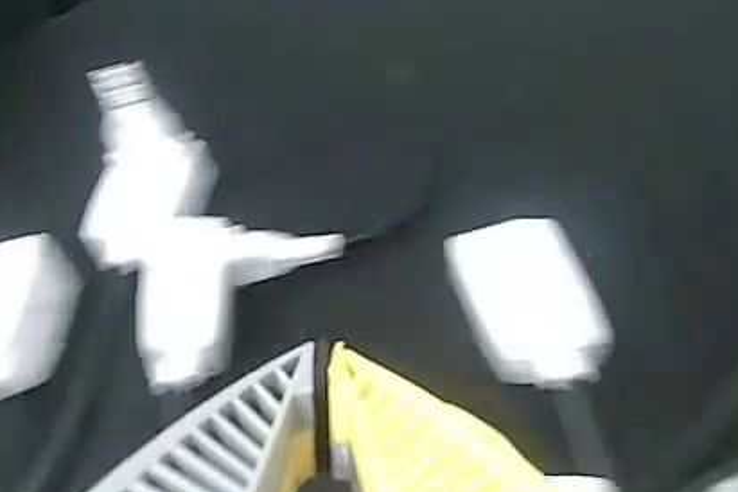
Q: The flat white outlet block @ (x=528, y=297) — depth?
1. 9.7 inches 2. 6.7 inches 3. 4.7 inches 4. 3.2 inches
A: 1
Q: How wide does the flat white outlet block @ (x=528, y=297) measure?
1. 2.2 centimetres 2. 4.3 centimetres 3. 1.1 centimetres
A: 2
